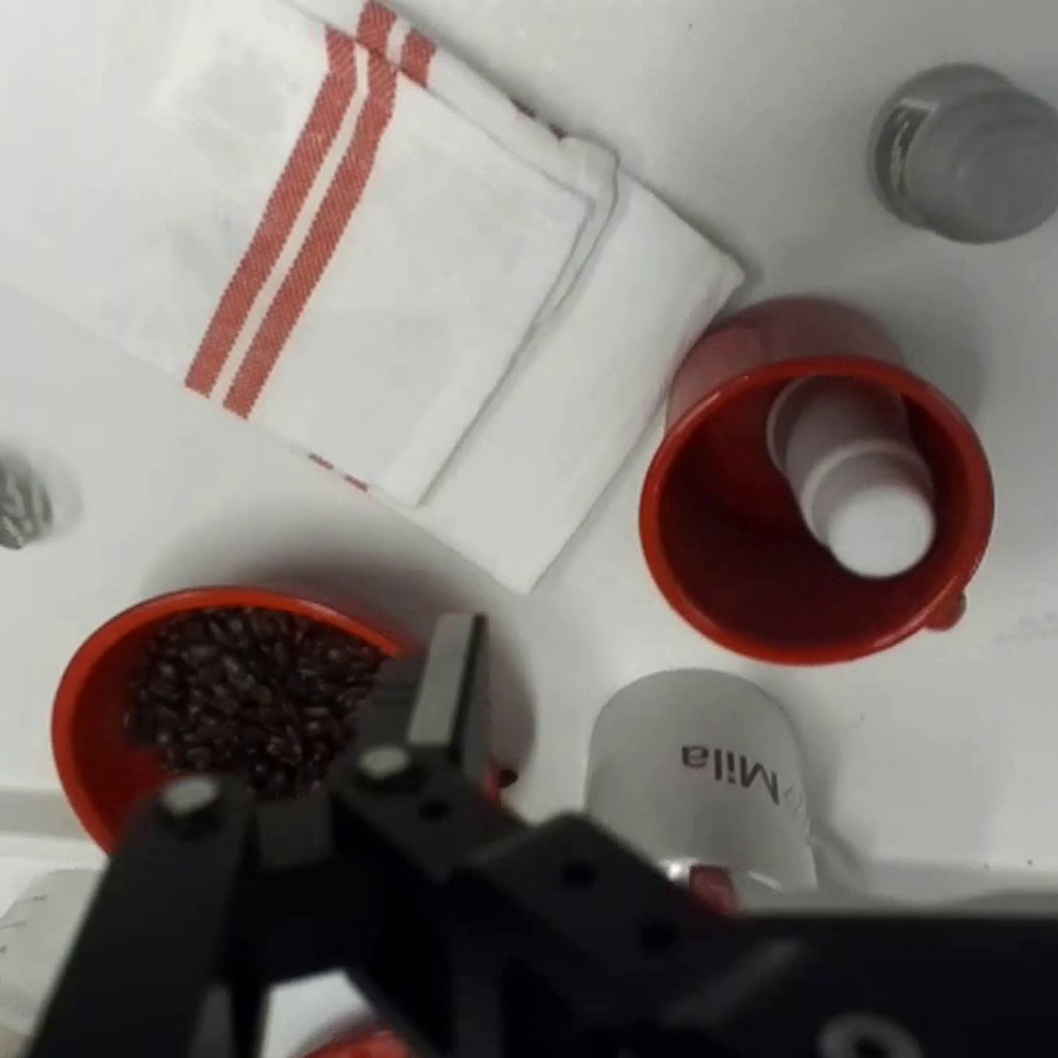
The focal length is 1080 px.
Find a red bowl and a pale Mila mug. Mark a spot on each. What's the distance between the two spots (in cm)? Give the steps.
Red bowl: at (99, 736), depth ~ 40.5 cm
Pale Mila mug: at (697, 757), depth ~ 36.6 cm
Offset in the image plane ~ 22.0 cm
Depth offset = 40.5 - 36.6 = 3.9 cm
Distance = sqrt(offset in the image plane**2 + depth offset**2) = sqrt(22.0**2 + 3.9**2) = 22.3 cm
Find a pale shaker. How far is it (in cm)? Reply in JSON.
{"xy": [872, 494], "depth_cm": 28.8}
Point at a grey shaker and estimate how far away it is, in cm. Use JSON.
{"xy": [977, 156], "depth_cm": 25.3}
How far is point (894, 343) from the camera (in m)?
0.330
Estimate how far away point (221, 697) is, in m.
0.408
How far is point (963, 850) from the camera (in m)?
0.434
